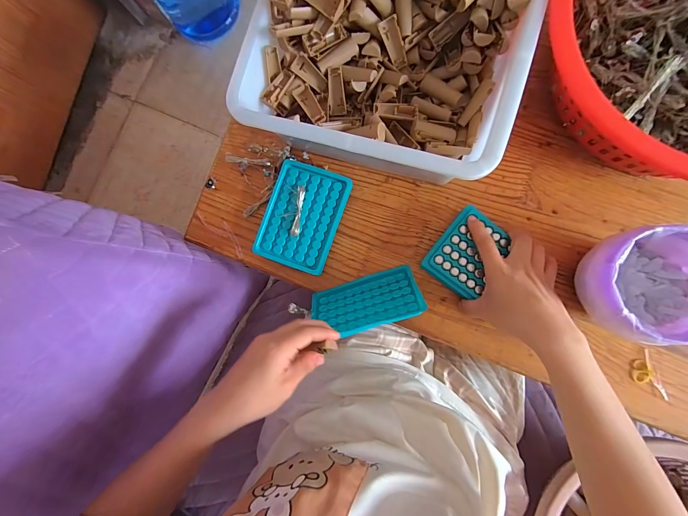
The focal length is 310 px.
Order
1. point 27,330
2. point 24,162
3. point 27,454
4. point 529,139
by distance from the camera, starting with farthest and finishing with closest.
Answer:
1. point 24,162
2. point 529,139
3. point 27,454
4. point 27,330

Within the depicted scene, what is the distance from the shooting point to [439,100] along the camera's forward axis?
1.179 feet

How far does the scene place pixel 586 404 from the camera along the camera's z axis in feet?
0.869

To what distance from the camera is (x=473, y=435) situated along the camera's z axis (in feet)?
1.195

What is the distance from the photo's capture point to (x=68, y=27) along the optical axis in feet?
3.219

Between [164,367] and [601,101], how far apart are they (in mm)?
556

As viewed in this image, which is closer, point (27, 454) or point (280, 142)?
point (27, 454)

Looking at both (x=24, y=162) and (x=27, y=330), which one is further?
(x=24, y=162)

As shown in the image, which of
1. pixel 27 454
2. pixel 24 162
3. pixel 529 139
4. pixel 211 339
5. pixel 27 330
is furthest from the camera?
pixel 24 162

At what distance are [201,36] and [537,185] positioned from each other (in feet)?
3.781

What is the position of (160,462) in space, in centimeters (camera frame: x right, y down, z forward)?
(-17.1, 19.1, 28.8)

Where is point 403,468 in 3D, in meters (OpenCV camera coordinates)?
(0.057, 0.204, 0.297)

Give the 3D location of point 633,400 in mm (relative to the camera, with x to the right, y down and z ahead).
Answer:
(330, 162, 351)

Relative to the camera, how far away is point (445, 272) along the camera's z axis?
372mm

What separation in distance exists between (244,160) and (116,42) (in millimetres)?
1089

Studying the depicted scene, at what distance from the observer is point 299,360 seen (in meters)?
0.306

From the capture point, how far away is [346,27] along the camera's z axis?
34.9 cm

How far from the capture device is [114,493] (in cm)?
29.3

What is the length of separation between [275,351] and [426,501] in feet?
0.604

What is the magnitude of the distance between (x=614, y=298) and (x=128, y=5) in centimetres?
145.9

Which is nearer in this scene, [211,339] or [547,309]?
[547,309]

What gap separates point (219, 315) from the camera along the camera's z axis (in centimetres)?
45.5

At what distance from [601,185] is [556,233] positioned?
0.254 feet
